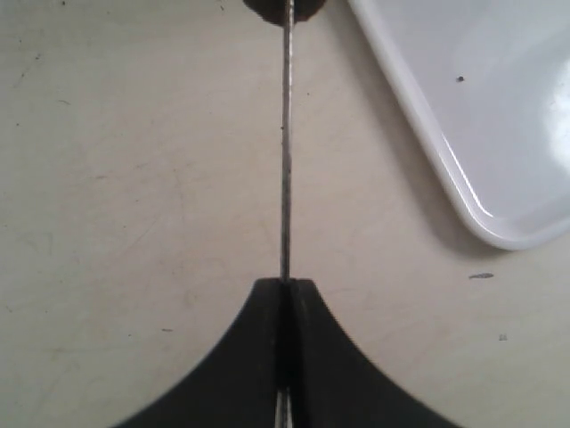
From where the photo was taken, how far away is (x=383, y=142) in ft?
0.814

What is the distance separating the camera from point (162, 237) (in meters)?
0.221

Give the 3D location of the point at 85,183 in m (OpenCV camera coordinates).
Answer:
(-0.100, -0.005, 0.224)

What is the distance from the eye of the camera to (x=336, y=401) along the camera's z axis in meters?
0.065

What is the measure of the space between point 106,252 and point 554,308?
23.3cm

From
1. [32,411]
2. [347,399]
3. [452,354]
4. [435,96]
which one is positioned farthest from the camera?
[435,96]

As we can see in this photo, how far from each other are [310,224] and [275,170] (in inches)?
1.35

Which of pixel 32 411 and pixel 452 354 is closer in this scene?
pixel 32 411

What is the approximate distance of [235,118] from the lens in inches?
9.53

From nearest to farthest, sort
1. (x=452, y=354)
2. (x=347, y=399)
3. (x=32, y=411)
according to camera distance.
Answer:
(x=347, y=399) < (x=32, y=411) < (x=452, y=354)

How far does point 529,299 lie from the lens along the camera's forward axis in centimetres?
23.4

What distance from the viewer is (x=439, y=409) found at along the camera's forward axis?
0.215m

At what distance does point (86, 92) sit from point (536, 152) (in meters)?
0.254

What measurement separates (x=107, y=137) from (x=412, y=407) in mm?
209

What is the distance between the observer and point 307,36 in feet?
0.854

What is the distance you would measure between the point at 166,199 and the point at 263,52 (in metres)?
0.101

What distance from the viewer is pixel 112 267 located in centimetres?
21.5

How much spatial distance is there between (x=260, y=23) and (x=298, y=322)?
211 mm

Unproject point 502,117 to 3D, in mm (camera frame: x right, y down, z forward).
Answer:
(129, -45, 260)

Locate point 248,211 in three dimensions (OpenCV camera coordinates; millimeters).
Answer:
(-19, 9, 229)

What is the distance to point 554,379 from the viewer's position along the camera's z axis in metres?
0.225

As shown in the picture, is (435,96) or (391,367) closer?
(391,367)

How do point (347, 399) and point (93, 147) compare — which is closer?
point (347, 399)
